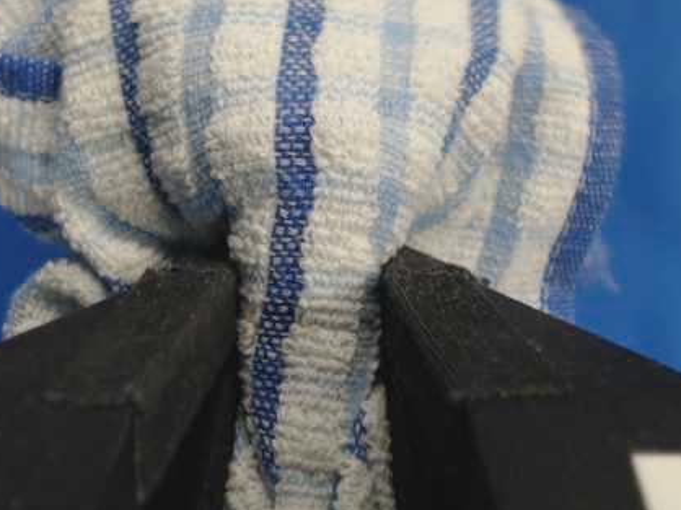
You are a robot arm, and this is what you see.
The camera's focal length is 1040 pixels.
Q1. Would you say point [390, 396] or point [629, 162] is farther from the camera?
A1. Point [629, 162].

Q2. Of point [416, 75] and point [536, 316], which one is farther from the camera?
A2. That would be point [416, 75].

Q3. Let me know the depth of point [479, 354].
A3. Point [479, 354] sits about 0.103 meters away.

